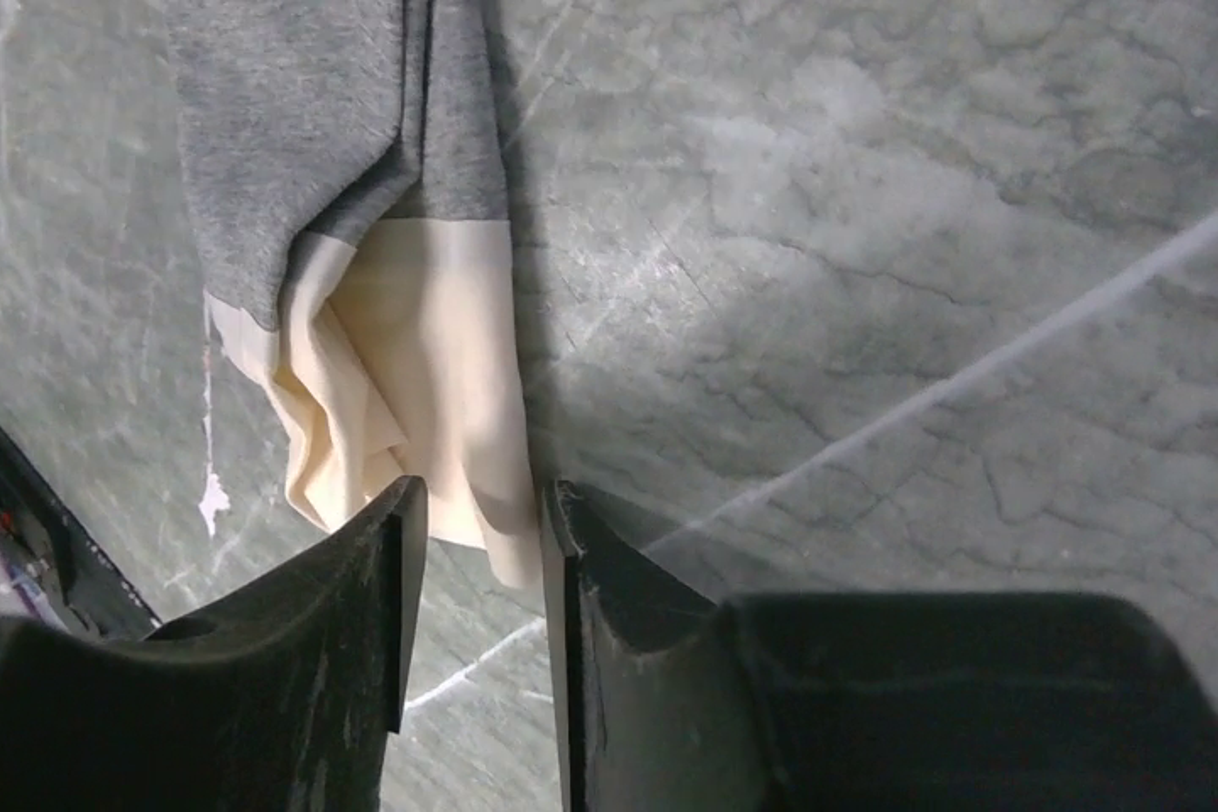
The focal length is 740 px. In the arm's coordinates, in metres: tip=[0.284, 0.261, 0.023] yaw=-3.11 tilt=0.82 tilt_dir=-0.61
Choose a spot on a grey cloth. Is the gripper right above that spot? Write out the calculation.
Grey cloth: at (339, 105)
Spot straight below the gripper: (497, 487)
Gap right in the picture ~ -0.034 m
Gap up in the picture ~ 0.073 m
Picture right, in the arm's axes = (cos(yaw), sin(yaw)) = (cos(-3.11), sin(-3.11)) = (-1.000, -0.032)
Picture up, in the arm's axes = (-sin(yaw), cos(yaw)) = (0.032, -1.000)
Move = gap right * picture right + gap up * picture up = -0.034 * (-1.000, -0.032) + 0.073 * (0.032, -1.000) = (0.036, -0.072) m
Goal = tip + move = (0.284, 0.261) + (0.036, -0.072) = (0.320, 0.189) m
Length of the move = sqrt(0.036**2 + (-0.072)**2) = 0.080 m
Lined up (within 0.02 m)? 0.080 >= 0.02, so no
